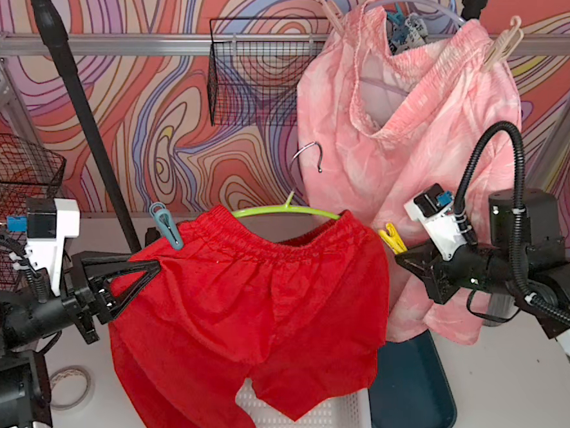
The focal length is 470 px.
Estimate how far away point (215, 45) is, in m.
0.887
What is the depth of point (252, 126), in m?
1.078
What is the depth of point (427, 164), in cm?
61.9
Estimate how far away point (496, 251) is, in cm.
56.6
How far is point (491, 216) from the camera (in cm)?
53.4
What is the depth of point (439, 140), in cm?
60.0
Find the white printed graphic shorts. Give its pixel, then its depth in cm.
(411, 33), 75.7 cm
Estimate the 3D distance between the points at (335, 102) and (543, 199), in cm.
37.9
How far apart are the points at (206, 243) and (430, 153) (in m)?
0.312
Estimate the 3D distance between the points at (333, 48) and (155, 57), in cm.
38.4
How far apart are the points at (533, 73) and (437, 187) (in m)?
0.593
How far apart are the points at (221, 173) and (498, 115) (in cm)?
73.4
